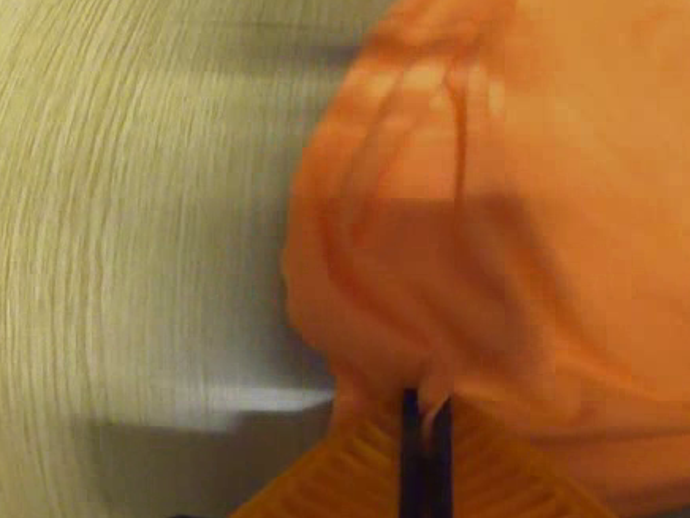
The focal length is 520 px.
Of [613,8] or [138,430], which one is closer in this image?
[138,430]

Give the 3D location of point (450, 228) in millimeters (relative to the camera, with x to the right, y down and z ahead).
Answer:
(33, -11, 156)

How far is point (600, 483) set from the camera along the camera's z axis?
143mm

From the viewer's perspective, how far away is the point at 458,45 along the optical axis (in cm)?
17.2

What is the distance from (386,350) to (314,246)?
0.042 m

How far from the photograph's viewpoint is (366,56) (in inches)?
6.65

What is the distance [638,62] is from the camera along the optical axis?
7.06 inches

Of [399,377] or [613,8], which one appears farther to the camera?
[613,8]

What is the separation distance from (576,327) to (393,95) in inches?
4.27

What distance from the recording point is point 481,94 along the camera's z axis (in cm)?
16.8

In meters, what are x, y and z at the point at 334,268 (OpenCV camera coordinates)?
(-0.003, 0.003, 0.153)

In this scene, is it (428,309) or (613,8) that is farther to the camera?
(613,8)

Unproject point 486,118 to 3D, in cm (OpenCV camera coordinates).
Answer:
(4.9, -5.6, 16.5)

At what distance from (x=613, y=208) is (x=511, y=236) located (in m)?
0.045

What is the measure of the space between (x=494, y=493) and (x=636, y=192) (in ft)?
0.443

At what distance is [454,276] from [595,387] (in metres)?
0.064

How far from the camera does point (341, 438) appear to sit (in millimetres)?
123

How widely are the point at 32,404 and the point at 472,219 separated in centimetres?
16.5

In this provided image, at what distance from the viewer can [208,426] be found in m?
0.145

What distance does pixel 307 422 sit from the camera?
147mm

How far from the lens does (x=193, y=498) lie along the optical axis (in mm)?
140
